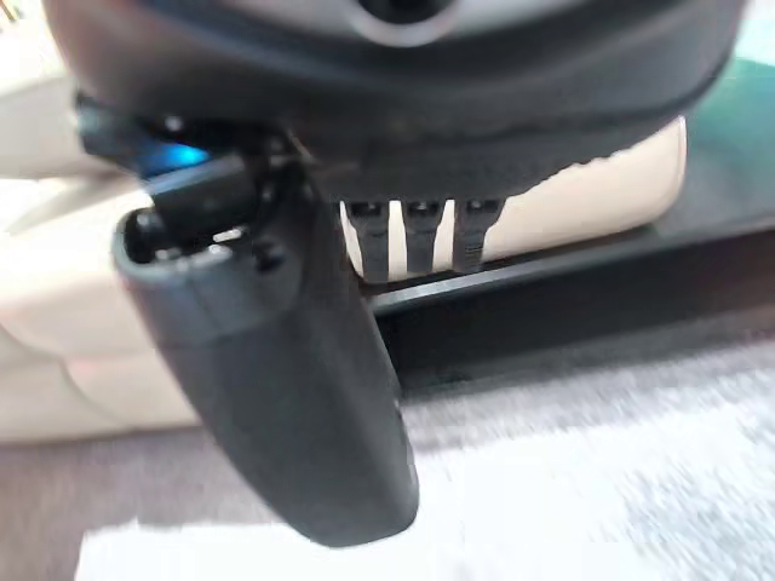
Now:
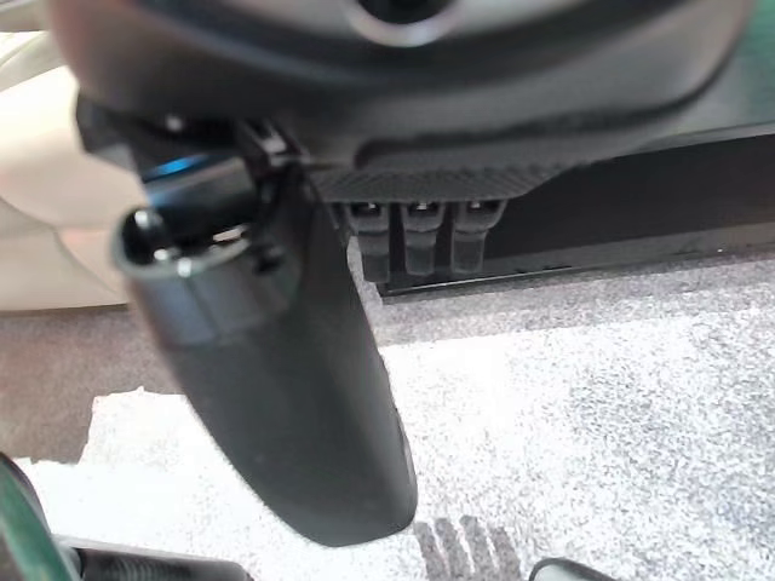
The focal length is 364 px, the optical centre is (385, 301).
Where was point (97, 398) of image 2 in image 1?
[86, 534]
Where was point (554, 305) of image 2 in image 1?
[585, 399]
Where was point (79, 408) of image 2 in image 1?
[66, 547]
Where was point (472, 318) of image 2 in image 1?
[500, 419]
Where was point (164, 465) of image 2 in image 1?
out of view
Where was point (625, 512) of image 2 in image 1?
out of view
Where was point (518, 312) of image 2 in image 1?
[549, 410]
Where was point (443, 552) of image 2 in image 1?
out of view
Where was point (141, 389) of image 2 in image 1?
[135, 520]
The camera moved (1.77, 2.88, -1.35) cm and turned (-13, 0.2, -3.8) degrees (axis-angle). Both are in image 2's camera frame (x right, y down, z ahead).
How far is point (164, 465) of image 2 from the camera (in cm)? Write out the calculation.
Match in image 1: out of view, so can't triangulate
Depth ≈ 50.7 cm
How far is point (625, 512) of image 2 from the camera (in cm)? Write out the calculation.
Match in image 1: out of view, so can't triangulate
Depth ≈ 35.5 cm
